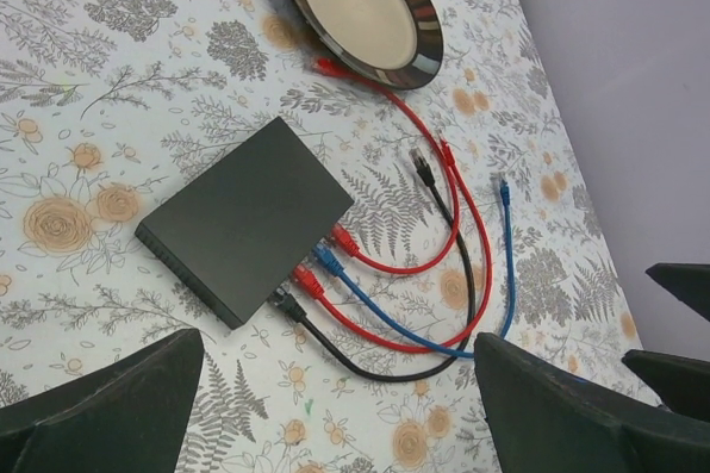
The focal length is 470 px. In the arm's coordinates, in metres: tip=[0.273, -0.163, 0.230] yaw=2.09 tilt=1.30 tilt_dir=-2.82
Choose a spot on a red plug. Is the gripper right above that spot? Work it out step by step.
Red plug: pixel (341, 235)
Spot straight below the gripper: (162, 405)
Error right in the picture ~ 0.127 m
Error up in the picture ~ 0.154 m
Picture right, in the arm's axes = (cos(yaw), sin(yaw)) = (cos(2.09), sin(2.09)) = (-0.496, 0.868)
Picture up, in the arm's axes = (-sin(yaw), cos(yaw)) = (-0.868, -0.496)
Move = error right * picture right + error up * picture up = 0.127 * (-0.496, 0.868) + 0.154 * (-0.868, -0.496) = (-0.197, 0.034) m
Goal = tip + move = (0.273, -0.163) + (-0.197, 0.034) = (0.076, -0.129) m
Length of the move = sqrt((-0.197)**2 + 0.034**2) = 0.200 m
Lined up (within 0.02 m)? 0.200 >= 0.02, so no
